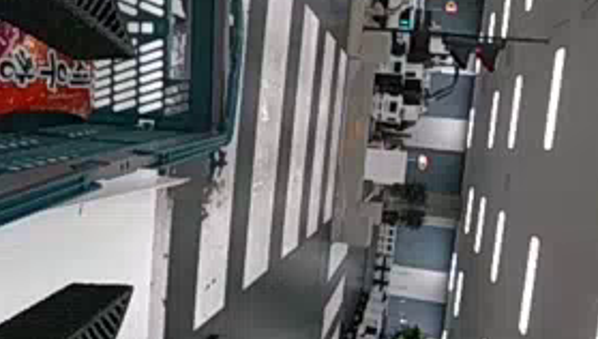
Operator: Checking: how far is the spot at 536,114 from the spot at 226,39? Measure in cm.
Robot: About 714 cm.
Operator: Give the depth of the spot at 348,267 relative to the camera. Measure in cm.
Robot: About 893 cm.
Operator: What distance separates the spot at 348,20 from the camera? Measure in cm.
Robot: About 614 cm.
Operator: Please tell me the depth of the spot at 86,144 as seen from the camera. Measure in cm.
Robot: About 34 cm.
